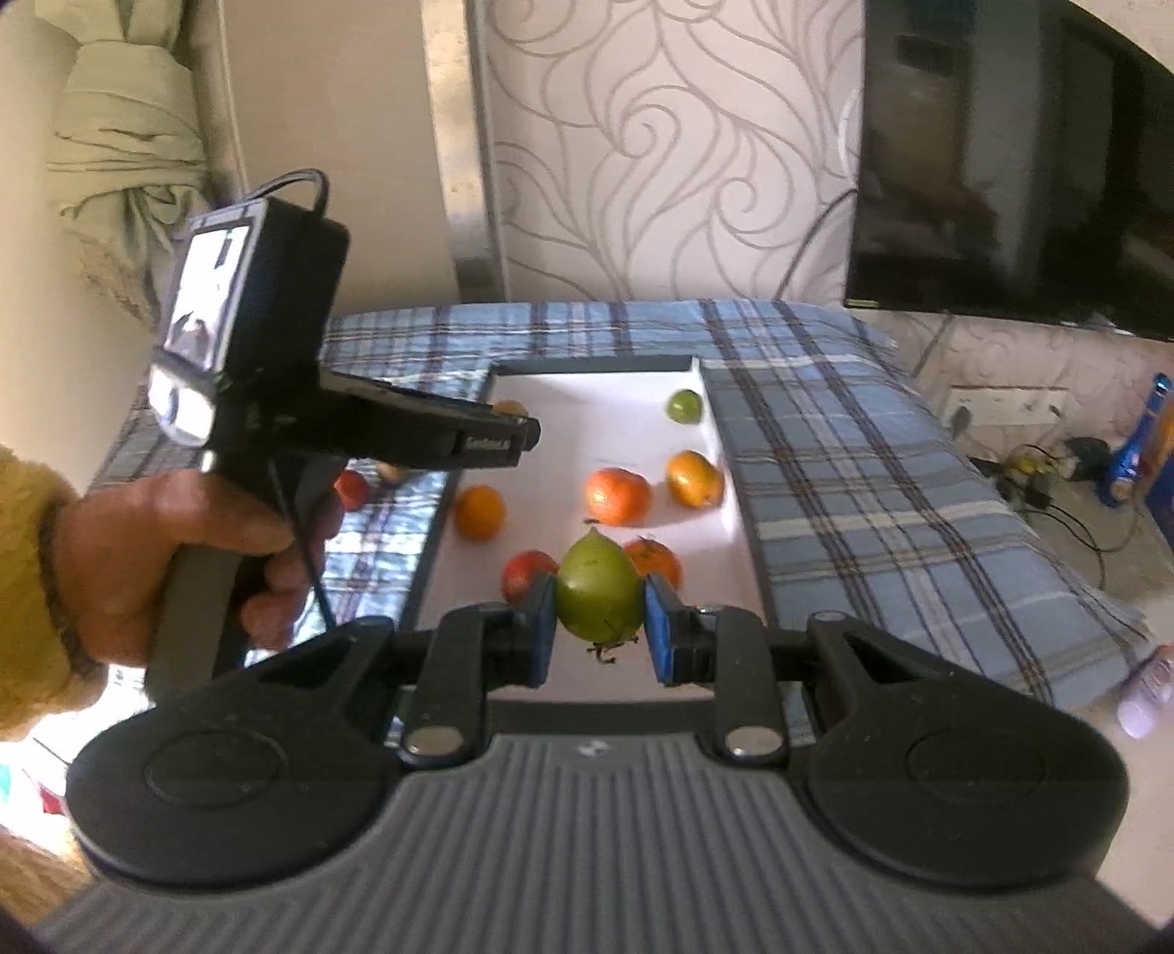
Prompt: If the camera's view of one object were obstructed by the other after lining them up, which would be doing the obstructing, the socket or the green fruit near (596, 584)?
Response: the green fruit

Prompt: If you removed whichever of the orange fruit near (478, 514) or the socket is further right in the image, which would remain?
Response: the orange fruit

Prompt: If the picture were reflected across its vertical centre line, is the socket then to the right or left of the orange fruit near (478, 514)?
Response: left

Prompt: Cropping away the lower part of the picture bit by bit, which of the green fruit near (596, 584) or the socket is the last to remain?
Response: the socket

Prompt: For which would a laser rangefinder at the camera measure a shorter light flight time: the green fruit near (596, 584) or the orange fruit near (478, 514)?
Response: the green fruit

